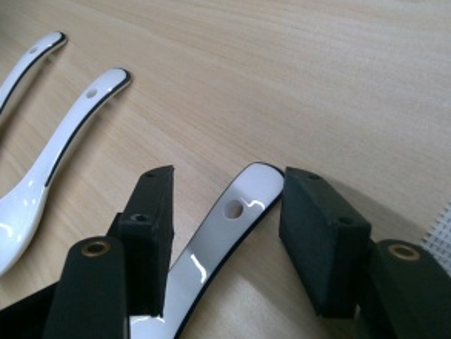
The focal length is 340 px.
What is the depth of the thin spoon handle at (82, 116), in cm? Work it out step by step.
Physical size ≈ 7.1 cm
Opposite edges: (32, 181), (119, 70)
Size in pixels = √((119 − 32)² + (181 − 70)²) = 141 px
Distance from the camera = focal length × physical size ÷ size in pixels = 340 × 7.1 ÷ 141 = 17.1 cm
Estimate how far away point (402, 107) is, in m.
0.103
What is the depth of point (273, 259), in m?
0.108
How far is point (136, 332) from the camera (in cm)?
10.6
